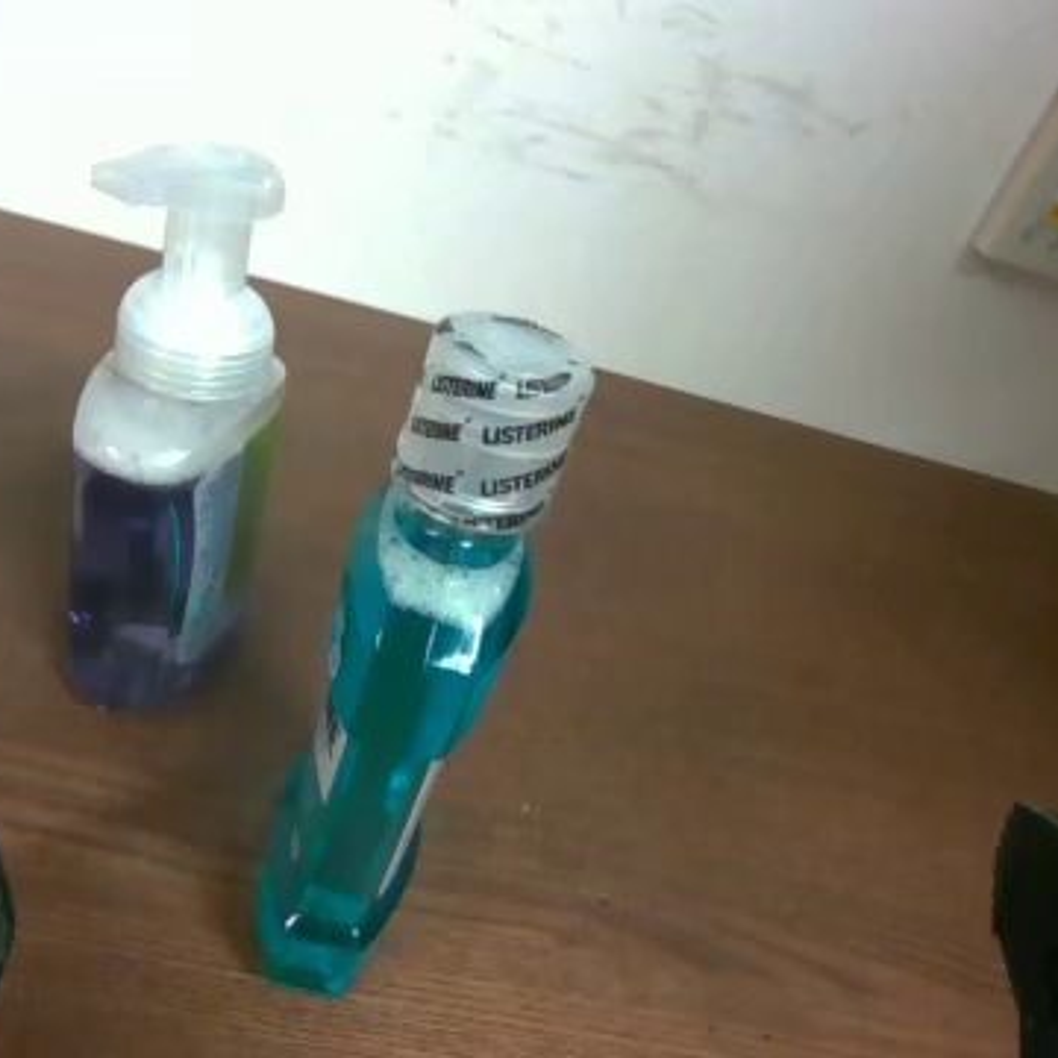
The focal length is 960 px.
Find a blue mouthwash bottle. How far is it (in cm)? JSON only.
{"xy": [436, 577], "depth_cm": 18.5}
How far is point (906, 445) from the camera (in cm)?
66.8
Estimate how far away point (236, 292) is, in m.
0.260
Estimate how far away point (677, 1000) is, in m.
0.276
